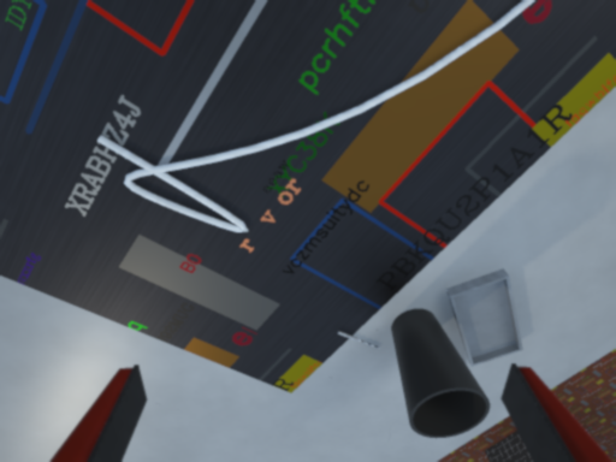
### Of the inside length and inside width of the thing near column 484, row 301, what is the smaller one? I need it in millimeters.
~49 mm

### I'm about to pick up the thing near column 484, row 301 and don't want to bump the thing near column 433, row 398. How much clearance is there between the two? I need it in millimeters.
~16 mm

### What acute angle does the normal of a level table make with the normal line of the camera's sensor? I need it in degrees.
~32 deg

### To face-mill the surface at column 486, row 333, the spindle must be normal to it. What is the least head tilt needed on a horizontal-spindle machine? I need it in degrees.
~90 deg

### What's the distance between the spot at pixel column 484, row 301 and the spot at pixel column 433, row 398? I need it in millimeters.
~104 mm

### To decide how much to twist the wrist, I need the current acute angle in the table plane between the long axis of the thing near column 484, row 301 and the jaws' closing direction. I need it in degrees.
~67 deg

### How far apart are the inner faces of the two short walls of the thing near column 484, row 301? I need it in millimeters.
~103 mm

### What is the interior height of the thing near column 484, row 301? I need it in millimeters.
~8 mm

